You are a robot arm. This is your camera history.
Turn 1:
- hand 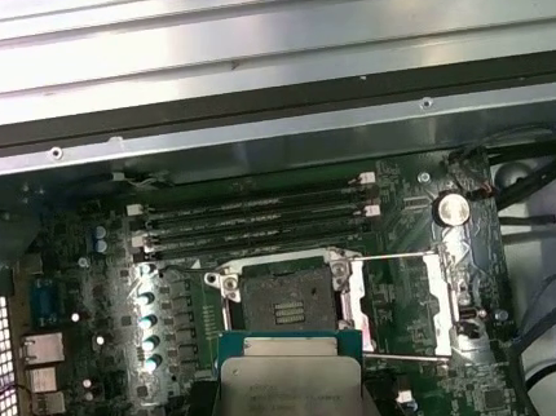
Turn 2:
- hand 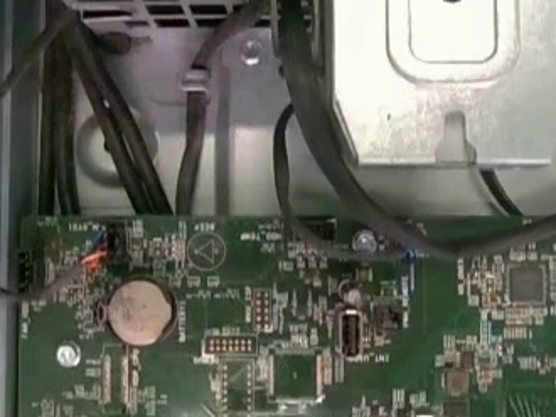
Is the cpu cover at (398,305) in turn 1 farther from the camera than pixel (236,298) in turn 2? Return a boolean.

true

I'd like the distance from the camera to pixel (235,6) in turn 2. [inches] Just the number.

7.8

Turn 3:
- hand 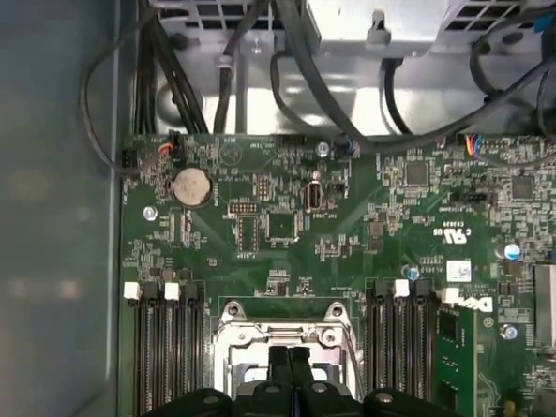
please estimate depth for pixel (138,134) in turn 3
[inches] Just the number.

8.1

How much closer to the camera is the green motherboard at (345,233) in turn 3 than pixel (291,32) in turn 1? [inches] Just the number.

6.6

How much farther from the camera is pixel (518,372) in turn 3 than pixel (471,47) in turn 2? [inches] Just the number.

2.6

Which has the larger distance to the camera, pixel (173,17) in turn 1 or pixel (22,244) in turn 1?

pixel (173,17) in turn 1

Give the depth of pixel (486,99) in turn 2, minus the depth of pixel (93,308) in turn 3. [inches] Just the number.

-1.7

